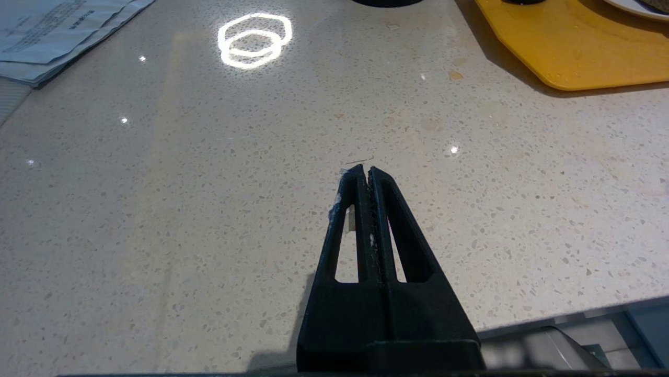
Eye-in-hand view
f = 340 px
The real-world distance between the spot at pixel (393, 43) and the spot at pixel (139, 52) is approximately 0.315 meters.
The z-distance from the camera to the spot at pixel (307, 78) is 0.372 meters.
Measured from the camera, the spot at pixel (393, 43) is 0.401 meters away.
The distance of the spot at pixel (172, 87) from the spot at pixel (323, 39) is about 0.186 meters.
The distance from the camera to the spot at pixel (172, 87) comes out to 0.376 meters.
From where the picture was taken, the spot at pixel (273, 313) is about 0.233 meters away.
